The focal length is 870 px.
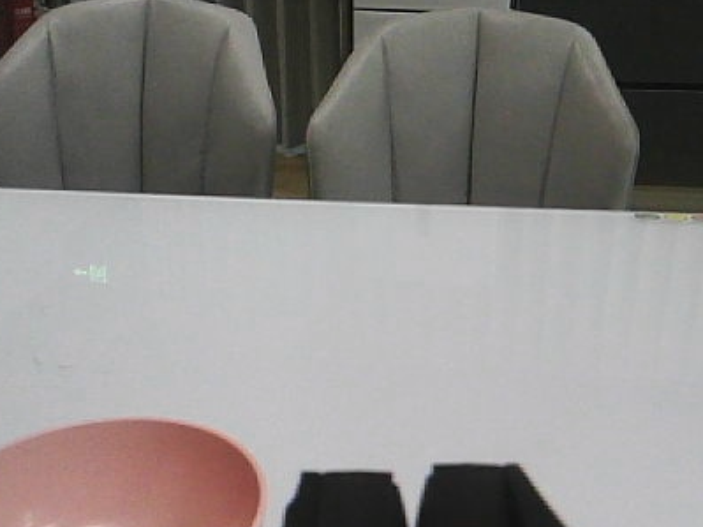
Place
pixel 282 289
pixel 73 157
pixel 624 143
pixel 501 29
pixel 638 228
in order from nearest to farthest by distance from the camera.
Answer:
pixel 282 289 → pixel 638 228 → pixel 624 143 → pixel 501 29 → pixel 73 157

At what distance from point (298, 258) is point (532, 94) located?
0.59m

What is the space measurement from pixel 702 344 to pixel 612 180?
1.855 feet

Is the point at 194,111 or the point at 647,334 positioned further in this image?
the point at 194,111

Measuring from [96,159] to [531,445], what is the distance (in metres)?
1.04

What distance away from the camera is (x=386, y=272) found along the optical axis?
28.73 inches

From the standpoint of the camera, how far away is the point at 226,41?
4.274ft

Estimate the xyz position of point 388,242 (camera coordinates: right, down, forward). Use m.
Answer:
(0.034, -0.019, 0.801)

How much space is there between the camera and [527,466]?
45.8 cm

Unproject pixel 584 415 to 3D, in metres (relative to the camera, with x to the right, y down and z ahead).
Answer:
(0.139, 0.091, 0.510)

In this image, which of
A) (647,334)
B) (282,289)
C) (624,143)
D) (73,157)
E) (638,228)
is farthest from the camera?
(73,157)

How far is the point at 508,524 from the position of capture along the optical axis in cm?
10.2

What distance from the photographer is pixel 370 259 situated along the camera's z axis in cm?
75.7

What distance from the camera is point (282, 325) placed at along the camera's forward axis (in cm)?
62.9

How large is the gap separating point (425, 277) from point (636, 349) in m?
0.19

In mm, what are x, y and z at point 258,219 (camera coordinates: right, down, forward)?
(-92, -43, 863)

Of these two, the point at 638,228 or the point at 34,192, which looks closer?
the point at 638,228

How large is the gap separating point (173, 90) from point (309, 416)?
3.035ft

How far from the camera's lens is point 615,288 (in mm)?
694

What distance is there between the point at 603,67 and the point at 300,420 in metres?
0.85

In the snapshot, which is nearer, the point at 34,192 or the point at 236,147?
the point at 34,192

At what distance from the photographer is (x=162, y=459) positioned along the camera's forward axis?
1.301ft

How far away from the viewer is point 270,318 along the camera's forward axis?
643 mm
